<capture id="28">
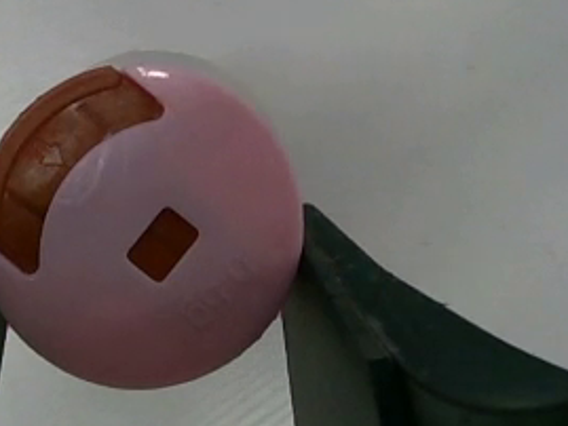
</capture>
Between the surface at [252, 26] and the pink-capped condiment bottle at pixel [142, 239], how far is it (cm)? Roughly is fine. 17
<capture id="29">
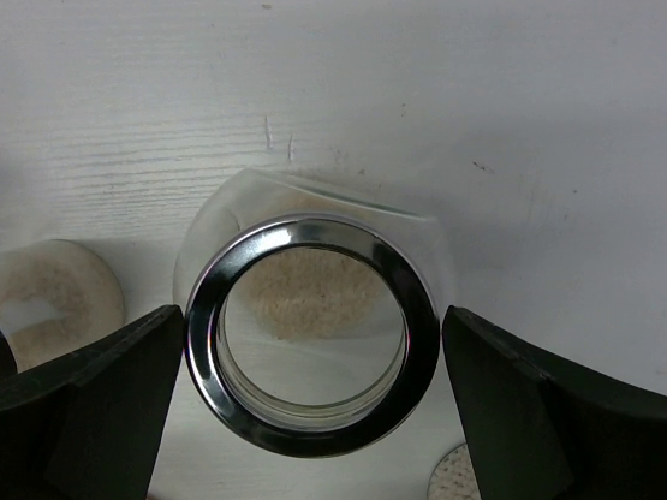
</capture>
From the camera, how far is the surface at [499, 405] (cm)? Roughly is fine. 10
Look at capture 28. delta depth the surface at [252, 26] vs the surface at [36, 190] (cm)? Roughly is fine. 16
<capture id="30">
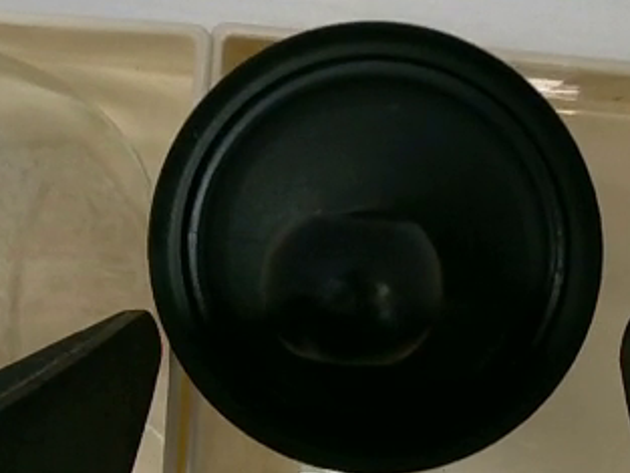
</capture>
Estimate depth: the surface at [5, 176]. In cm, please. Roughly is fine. 23
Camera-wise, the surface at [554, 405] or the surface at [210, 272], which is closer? surface at [210, 272]
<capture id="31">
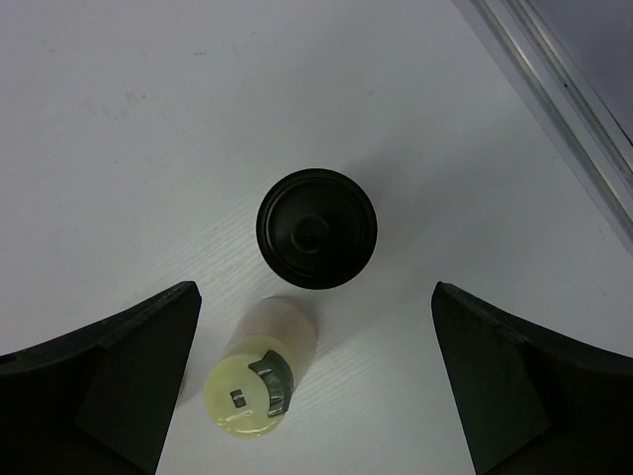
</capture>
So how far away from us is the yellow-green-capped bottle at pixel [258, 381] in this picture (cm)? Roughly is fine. 20
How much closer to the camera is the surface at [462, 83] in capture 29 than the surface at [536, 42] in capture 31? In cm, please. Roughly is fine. 7
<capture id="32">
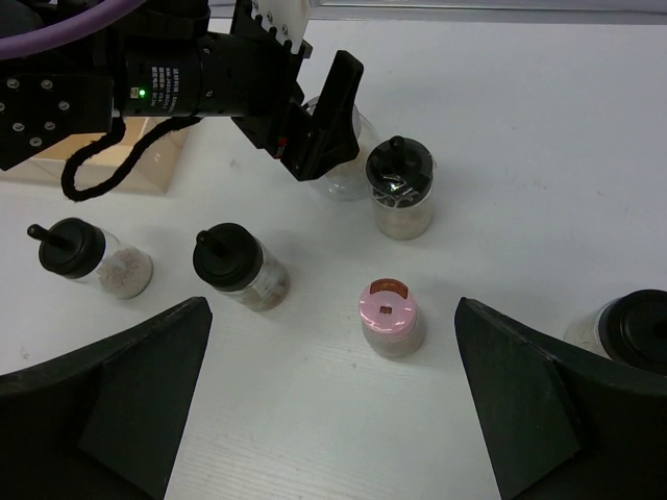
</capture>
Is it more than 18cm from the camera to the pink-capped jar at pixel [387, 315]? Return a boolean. True
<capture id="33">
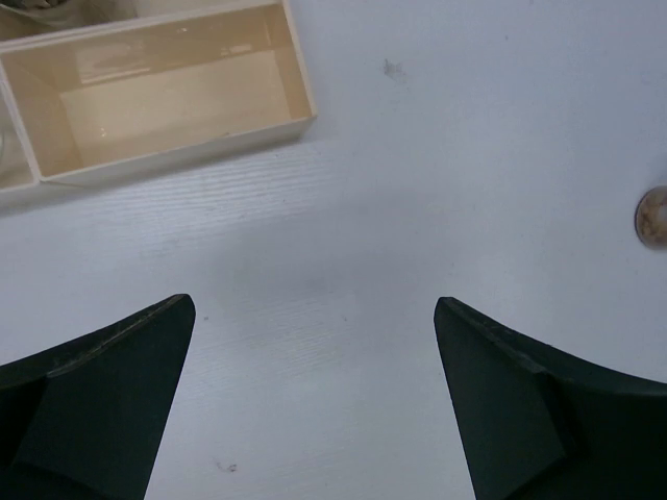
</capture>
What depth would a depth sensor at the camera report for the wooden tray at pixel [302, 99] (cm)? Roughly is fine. 26
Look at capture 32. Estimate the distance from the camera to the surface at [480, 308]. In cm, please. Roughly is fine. 13
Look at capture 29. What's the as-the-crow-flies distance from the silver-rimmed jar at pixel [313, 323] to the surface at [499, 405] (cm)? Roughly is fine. 13
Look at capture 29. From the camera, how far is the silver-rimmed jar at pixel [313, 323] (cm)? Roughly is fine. 23
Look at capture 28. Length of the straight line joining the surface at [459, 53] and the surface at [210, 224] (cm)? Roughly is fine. 19
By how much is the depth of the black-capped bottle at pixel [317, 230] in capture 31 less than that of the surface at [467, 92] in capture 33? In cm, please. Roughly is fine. 16
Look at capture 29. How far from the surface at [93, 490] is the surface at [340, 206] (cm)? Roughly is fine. 16
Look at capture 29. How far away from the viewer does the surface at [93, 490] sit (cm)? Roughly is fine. 9
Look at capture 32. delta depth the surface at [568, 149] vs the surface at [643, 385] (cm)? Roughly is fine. 39
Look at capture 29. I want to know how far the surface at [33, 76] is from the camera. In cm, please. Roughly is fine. 21
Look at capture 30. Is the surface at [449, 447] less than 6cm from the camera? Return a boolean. False
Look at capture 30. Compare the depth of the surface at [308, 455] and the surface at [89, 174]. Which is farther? surface at [89, 174]
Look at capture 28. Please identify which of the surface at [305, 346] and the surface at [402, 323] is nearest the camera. surface at [402, 323]
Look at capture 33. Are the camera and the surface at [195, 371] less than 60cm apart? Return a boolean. True
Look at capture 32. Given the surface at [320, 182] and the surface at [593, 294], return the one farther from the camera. surface at [320, 182]
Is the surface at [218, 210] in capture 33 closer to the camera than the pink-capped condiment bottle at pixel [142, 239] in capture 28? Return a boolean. False
